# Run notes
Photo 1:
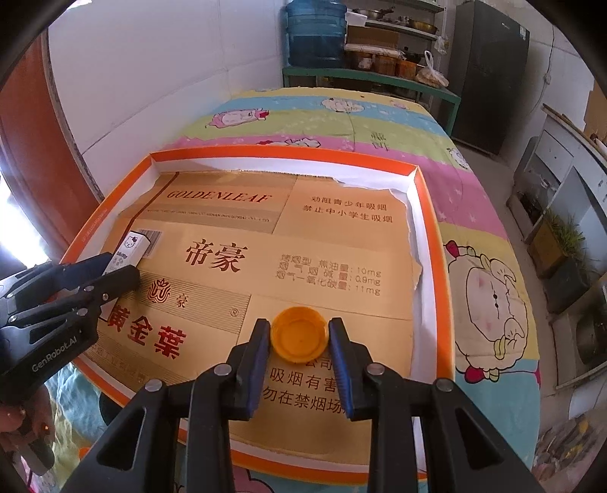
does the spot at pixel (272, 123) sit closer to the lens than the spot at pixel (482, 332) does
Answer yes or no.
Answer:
No
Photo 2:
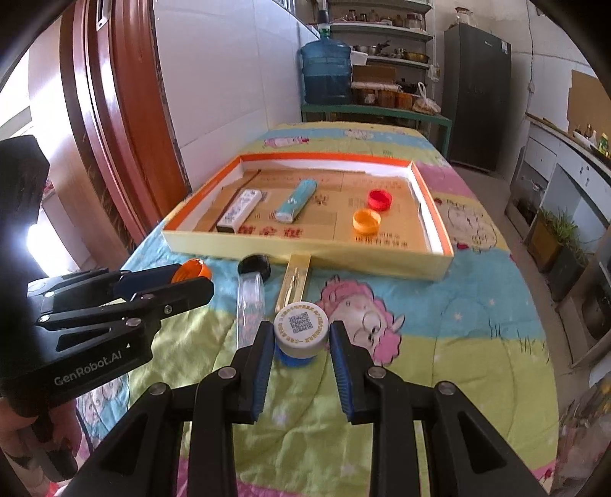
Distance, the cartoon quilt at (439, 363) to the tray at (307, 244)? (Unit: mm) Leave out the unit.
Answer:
146
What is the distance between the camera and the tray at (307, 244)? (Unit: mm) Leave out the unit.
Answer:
199
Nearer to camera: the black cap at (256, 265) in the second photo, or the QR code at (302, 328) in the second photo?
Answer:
QR code
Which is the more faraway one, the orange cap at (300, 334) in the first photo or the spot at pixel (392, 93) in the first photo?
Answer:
spot at pixel (392, 93) in the first photo
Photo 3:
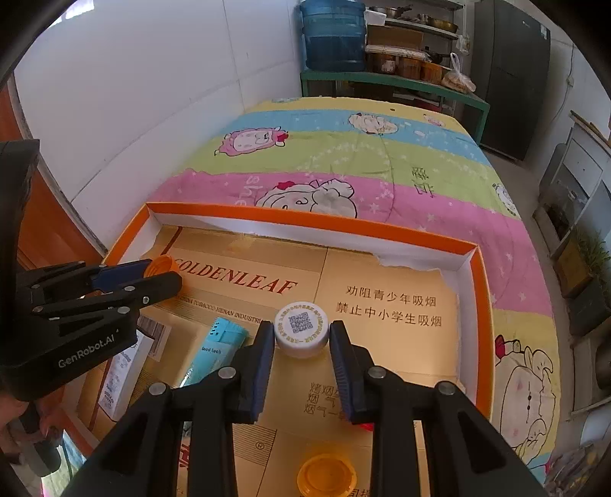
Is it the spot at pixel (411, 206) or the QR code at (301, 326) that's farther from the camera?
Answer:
spot at pixel (411, 206)
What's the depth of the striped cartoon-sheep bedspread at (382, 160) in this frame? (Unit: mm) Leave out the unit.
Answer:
259
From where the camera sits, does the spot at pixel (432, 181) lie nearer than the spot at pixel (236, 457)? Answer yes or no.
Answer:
No
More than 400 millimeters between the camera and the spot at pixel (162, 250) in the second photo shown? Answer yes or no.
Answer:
No
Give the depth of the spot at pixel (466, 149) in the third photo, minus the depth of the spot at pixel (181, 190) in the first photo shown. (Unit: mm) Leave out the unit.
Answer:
75
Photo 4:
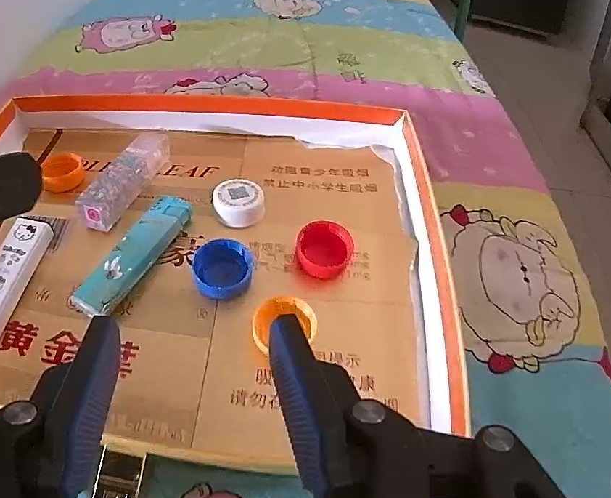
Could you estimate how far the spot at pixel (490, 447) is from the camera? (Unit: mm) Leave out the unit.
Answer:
76
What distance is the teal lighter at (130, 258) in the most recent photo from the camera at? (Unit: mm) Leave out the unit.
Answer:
216
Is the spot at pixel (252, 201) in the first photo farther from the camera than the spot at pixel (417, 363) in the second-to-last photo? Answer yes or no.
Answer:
Yes
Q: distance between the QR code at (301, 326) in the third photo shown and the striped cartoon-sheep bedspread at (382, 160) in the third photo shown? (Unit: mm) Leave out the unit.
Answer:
237
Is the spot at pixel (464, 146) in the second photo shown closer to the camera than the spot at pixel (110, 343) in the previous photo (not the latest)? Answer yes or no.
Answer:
No
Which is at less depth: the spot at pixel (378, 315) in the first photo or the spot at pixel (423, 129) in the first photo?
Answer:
spot at pixel (378, 315) in the first photo
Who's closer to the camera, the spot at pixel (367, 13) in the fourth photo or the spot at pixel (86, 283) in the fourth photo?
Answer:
spot at pixel (86, 283) in the fourth photo
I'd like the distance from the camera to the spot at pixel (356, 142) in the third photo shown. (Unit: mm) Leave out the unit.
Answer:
290
